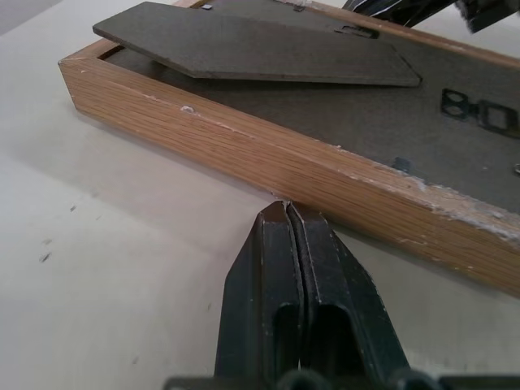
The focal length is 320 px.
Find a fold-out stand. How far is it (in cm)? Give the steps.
Position in the image: (253, 49)
Opposite edges: (94, 25), (419, 82)
Apparent span = √((419 - 94)² + (82 - 25)²) = 330 px
Physical span ≈ 11.7 cm
Depth = focal length · physical span / apparent span = 320 · 11.7 / 330 = 11.3 cm
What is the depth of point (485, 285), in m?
0.090
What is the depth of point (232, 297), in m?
0.065
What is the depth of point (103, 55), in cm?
11.2
